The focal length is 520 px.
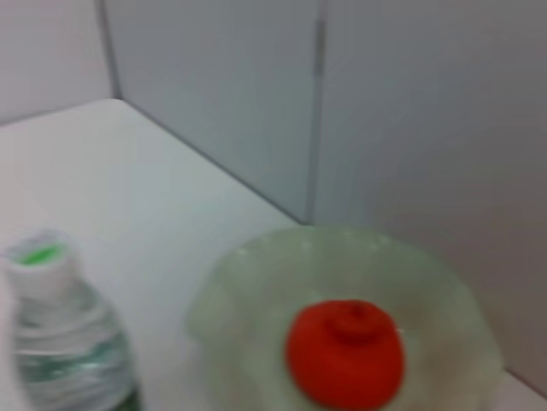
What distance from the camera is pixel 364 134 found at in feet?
1.401

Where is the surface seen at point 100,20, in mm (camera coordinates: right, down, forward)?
(-243, -253, 711)

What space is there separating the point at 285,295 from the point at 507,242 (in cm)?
17.9

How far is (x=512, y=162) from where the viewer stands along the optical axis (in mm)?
338

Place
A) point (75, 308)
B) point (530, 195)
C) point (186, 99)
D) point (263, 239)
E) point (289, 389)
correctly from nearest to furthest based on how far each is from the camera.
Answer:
point (75, 308) → point (530, 195) → point (289, 389) → point (263, 239) → point (186, 99)

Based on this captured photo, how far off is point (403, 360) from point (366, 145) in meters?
0.171

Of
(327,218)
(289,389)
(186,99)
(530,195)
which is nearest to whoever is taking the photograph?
(530,195)

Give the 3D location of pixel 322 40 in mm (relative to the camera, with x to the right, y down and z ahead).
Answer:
(35, -134, 420)

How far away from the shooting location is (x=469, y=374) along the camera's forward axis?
360 millimetres

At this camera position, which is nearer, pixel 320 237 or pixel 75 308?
pixel 75 308

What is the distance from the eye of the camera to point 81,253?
49.7 cm

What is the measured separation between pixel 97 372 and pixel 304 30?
30.5cm

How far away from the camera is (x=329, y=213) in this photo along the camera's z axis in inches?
19.87

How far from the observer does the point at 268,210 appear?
0.565 m

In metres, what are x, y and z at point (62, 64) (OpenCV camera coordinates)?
(-0.293, -0.192, 0.707)

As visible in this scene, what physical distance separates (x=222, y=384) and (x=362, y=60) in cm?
25.5

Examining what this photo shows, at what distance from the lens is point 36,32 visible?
2.184 ft

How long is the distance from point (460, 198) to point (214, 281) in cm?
19.3

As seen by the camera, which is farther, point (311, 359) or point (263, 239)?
point (263, 239)

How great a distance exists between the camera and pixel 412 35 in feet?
1.166

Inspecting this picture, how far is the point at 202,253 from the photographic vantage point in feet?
1.652

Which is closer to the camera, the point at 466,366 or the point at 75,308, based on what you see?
the point at 75,308

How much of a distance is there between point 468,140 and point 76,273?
0.262m
